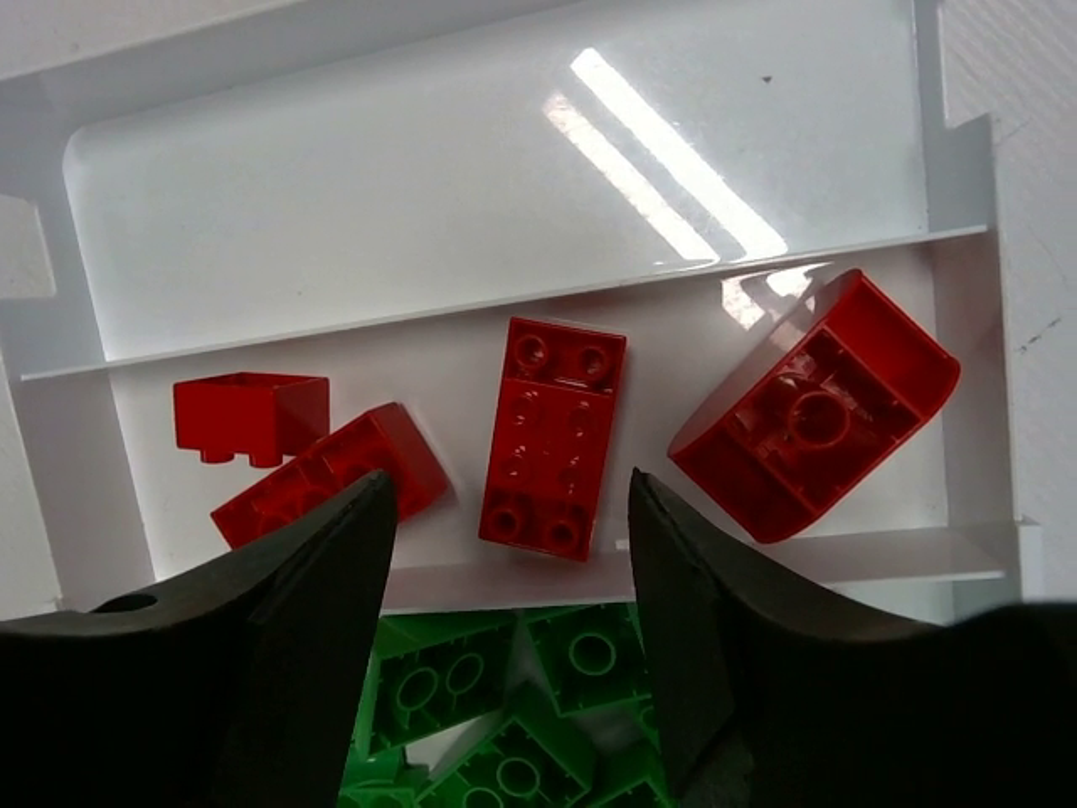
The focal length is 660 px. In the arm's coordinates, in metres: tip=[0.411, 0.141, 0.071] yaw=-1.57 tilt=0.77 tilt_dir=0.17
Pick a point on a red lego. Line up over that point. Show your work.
Red lego: at (552, 433)
Going straight down, the gripper lands at: (534, 460)
Offset right in the image: about 0.005 m
Offset up in the image: about 0.007 m
Image right, in the arm's axes = (cos(yaw), sin(yaw)) = (cos(-1.57), sin(-1.57)) = (0.001, -1.000)
Image up, in the arm's axes = (-sin(yaw), cos(yaw)) = (1.000, 0.001)
Move = offset right * image right + offset up * image up = 0.005 * (0.001, -1.000) + 0.007 * (1.000, 0.001) = (0.007, -0.005) m
Goal = tip + move = (0.411, 0.141) + (0.007, -0.005) = (0.418, 0.136) m
Distance to move = sqrt(0.007^2 + (-0.005)^2) = 0.009 m
Lined up before the move (within 0.02 m)? 0.009 < 0.02, so yes
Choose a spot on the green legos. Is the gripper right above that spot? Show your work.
Green legos: at (507, 717)
Going straight down, the gripper lands at: (534, 460)
Offset right in the image: about -0.008 m
Offset up in the image: about -0.078 m
Image right, in the arm's axes = (cos(yaw), sin(yaw)) = (cos(-1.57), sin(-1.57)) = (0.001, -1.000)
Image up, in the arm's axes = (-sin(yaw), cos(yaw)) = (1.000, 0.001)
Move = offset right * image right + offset up * image up = -0.008 * (0.001, -1.000) + (-0.078) * (1.000, 0.001) = (-0.078, 0.008) m
Goal = tip + move = (0.411, 0.141) + (-0.078, 0.008) = (0.333, 0.149) m
Distance to move = sqrt((-0.078)^2 + 0.008^2) = 0.078 m
Lined up (within 0.02 m)? 0.078 >= 0.02, so no
